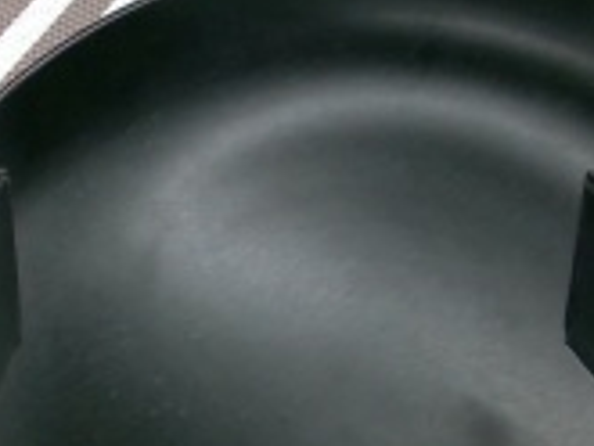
3D distance between point (x=282, y=242) and point (x=329, y=228): 1.1 centimetres.
point (x=95, y=70) camera depth: 17.8 centimetres.
range to point (x=329, y=228): 17.5 centimetres.
point (x=347, y=102) distance from point (x=297, y=124): 1.3 centimetres.
point (x=282, y=242) depth from viewpoint: 17.4 centimetres.
estimated 3D distance, point (x=210, y=296) to point (x=95, y=70): 6.0 centimetres.
